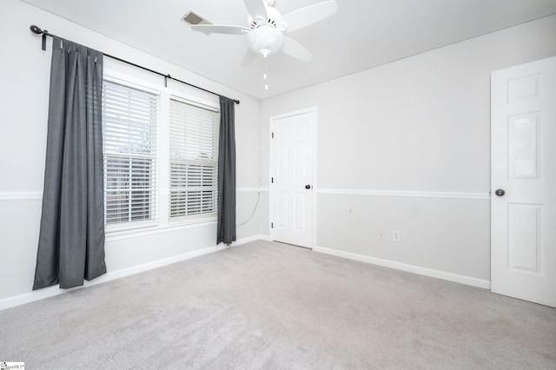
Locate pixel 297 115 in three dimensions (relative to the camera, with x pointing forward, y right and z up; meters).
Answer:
(3.90, 0.33, 1.16)

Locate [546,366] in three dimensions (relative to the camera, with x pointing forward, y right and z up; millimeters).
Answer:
(1356, 1577, -1063)

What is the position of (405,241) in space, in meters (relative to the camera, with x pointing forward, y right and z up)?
(2.86, 1.57, -0.69)

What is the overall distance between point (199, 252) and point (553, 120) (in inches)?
162

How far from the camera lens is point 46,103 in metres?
2.13

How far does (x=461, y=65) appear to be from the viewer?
2.53m

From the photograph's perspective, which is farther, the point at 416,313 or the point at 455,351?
the point at 416,313

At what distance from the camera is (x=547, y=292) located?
2053 millimetres

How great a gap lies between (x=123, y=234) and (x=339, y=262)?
2.65 meters

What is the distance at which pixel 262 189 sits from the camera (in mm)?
4355

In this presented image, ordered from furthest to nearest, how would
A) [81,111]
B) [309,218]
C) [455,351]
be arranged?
[309,218]
[81,111]
[455,351]

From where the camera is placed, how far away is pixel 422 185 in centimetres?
277

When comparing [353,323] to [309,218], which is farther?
[309,218]

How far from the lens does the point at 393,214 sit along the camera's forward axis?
2.95 metres

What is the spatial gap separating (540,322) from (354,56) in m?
3.04

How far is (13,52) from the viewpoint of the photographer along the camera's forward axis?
197 cm

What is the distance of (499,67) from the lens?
2355 mm

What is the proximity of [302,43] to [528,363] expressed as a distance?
3.15m

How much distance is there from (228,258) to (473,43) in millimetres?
3850

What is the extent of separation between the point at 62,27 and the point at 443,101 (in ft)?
13.1

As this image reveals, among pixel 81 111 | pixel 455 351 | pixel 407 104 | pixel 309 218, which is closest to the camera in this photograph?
pixel 455 351

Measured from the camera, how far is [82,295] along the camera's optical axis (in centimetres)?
214
